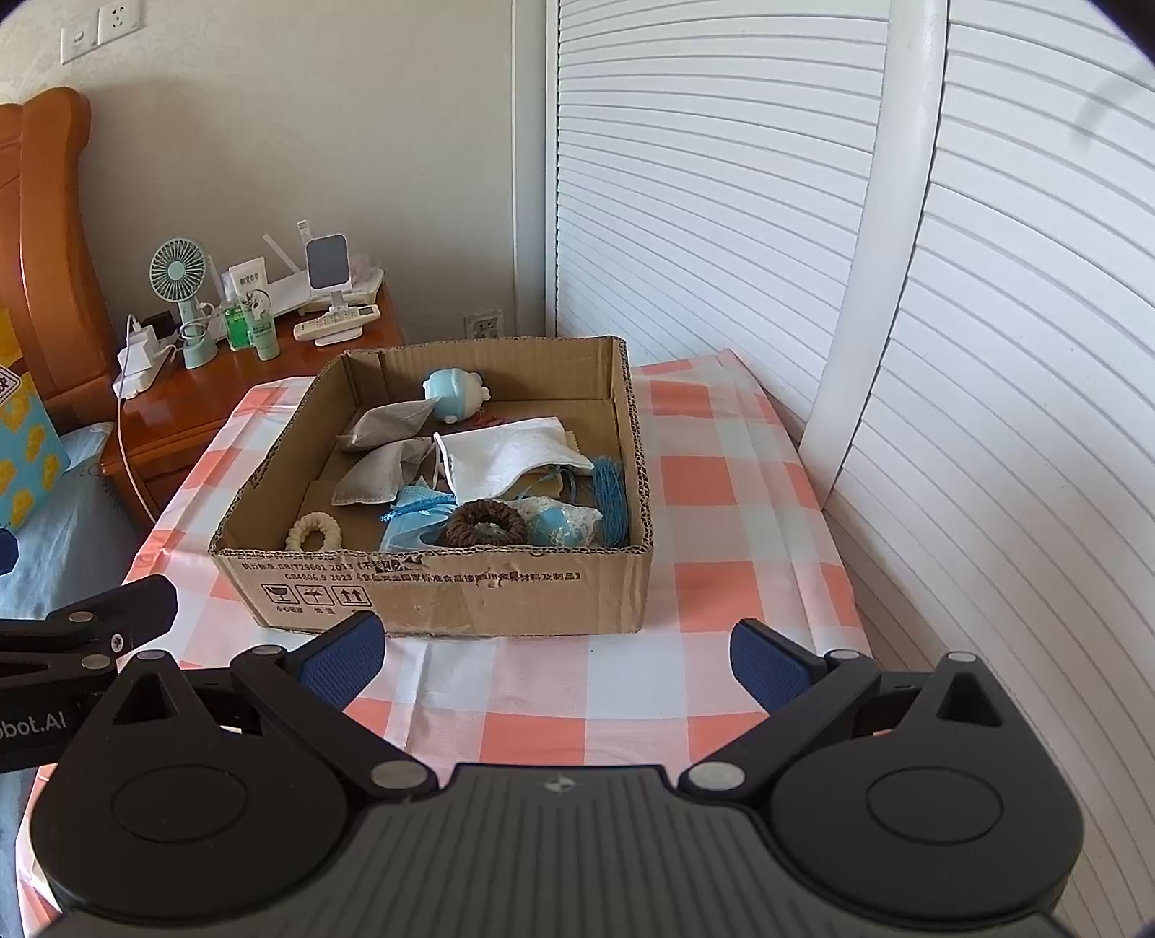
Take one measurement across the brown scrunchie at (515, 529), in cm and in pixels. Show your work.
Real size ~ 4.5 cm
Edges: (446, 524), (524, 521)
Size in the image = sqrt((524 - 446)**2 + (524 - 521)**2) = 78 px
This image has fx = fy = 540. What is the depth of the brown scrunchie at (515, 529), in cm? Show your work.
Distance = focal length * real size / size in the image = 540 * 4.5 / 78 = 31.2 cm
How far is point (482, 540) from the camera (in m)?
0.303
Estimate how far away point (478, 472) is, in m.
0.371
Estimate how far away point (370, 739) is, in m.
0.063
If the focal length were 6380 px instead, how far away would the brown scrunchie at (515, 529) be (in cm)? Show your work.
Distance = focal length * real size / size in the image = 6380 * 4.5 / 78 = 368.1 cm
